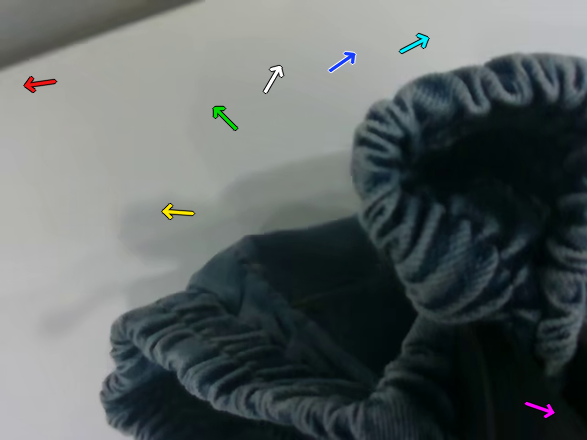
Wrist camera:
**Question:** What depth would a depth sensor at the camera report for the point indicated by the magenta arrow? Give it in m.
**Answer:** 0.088

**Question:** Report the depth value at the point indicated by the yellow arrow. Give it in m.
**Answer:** 0.373

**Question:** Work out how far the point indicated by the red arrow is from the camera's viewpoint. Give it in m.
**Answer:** 0.368

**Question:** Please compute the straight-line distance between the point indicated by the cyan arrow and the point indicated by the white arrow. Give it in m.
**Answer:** 0.101

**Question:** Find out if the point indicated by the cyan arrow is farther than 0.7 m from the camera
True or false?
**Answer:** false

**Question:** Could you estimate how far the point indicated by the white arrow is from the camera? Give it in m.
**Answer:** 0.378

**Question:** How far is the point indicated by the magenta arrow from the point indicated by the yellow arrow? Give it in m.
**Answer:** 0.316

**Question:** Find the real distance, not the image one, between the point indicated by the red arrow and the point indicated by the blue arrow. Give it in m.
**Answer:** 0.215

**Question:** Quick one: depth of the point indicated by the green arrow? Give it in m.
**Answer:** 0.376

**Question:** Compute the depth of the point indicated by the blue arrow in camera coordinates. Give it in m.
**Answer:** 0.377

